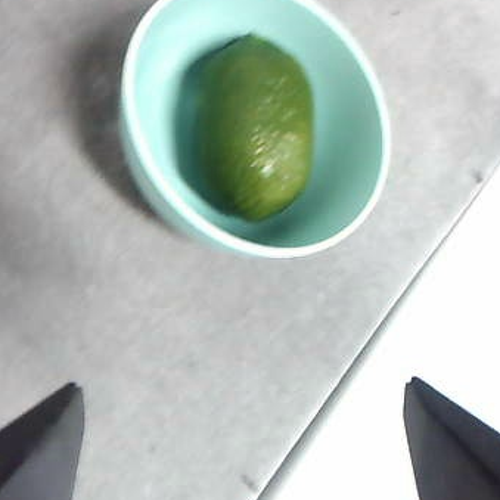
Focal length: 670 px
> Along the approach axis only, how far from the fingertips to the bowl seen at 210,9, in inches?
8.1
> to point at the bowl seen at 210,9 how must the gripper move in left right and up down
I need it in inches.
left by 0.7, then up by 2.4
